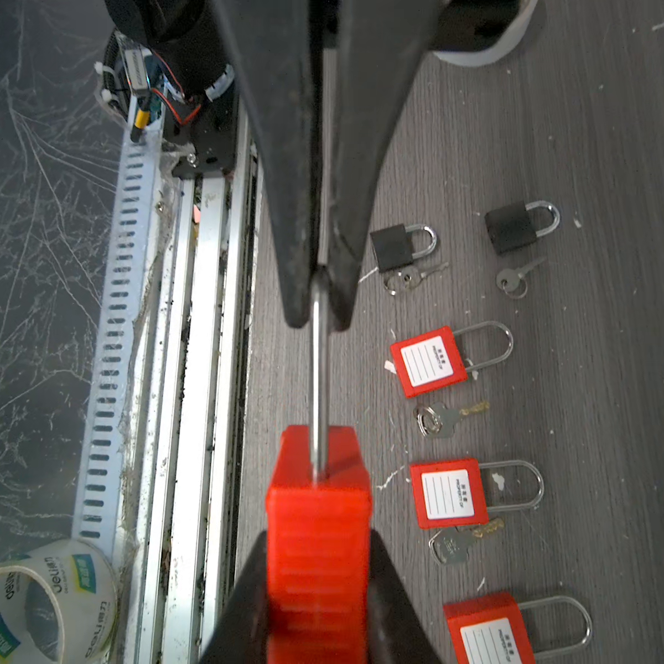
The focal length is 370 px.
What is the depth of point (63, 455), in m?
0.315
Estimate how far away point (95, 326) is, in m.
0.334
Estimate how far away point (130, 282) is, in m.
0.337
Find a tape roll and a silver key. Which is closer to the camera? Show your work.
Tape roll: at (69, 568), depth ≈ 26.4 cm
Silver key: at (401, 280), depth ≈ 30.3 cm
Compare the depths: 26.4 < 30.3
Closer: tape roll
